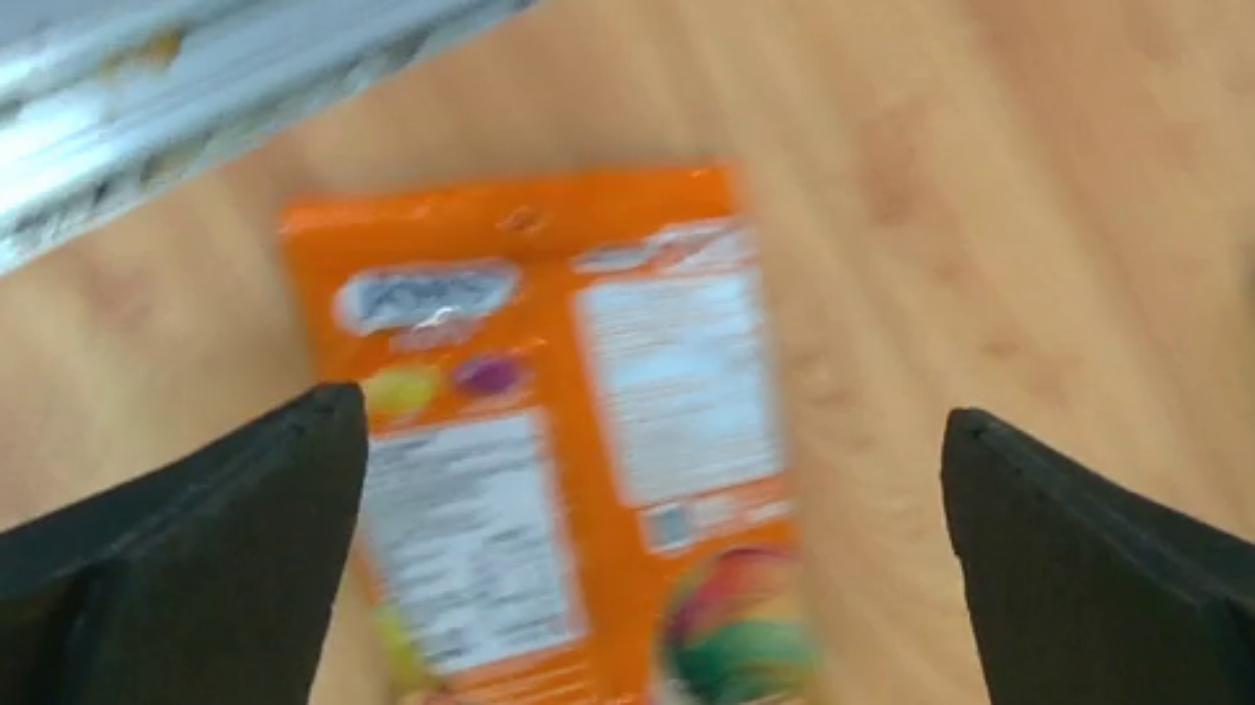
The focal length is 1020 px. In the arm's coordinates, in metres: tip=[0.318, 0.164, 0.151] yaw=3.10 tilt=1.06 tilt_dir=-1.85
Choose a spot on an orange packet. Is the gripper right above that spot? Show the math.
Orange packet: at (576, 545)
Spot straight below the gripper: (465, 423)
Error right in the image ≈ 0.031 m
Error up in the image ≈ -0.032 m
Image right, in the arm's axes = (cos(yaw), sin(yaw)) = (cos(3.10), sin(3.10)) = (-0.999, 0.042)
Image up, in the arm's axes = (-sin(yaw), cos(yaw)) = (-0.042, -0.999)
Move = error right · image right + error up · image up = 0.031 · (-0.999, 0.042) + (-0.032) · (-0.042, -0.999) = (-0.030, 0.033) m
New position = tip + move = (0.318, 0.164) + (-0.030, 0.033) = (0.288, 0.197) m
Distance to move = √((-0.030)² + 0.033²) = 0.045 m
Lined up (within 0.02 m)? 0.045 ≥ 0.02, so no
